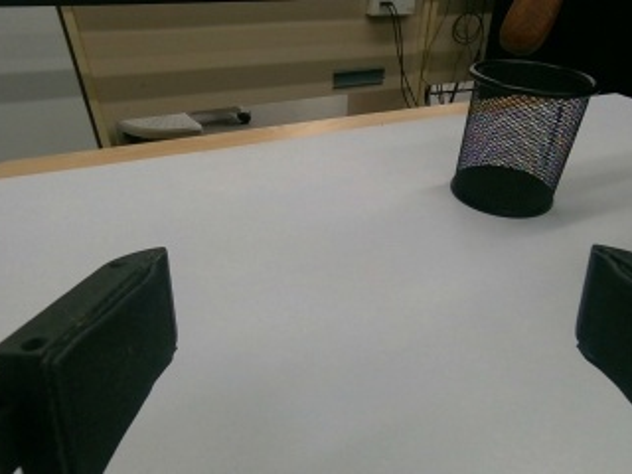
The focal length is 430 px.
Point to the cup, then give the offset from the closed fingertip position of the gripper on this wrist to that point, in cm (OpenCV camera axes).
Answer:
(522, 139), offset (13.1, -7.6, 18.1)

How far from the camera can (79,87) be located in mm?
1236

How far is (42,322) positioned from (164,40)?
1.403 m

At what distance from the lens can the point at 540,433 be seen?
18.0cm

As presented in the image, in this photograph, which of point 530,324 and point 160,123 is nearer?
point 530,324

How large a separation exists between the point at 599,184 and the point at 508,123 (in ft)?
0.483

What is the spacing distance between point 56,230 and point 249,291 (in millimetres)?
158

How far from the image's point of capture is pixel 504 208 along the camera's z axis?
0.324m

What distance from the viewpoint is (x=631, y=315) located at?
0.075m

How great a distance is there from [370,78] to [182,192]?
1395 mm

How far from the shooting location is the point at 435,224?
1.042 ft

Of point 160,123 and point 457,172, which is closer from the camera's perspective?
point 457,172

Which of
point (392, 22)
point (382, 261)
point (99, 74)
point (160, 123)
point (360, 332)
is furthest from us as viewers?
point (160, 123)

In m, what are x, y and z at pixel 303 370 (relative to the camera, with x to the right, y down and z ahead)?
(-0.006, 0.065, 0.209)

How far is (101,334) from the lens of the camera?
0.065 m

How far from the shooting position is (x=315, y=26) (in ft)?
4.642

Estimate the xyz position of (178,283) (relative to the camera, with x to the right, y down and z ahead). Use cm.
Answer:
(-8.3, 2.8, 26.2)

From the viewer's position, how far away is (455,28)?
1606 mm
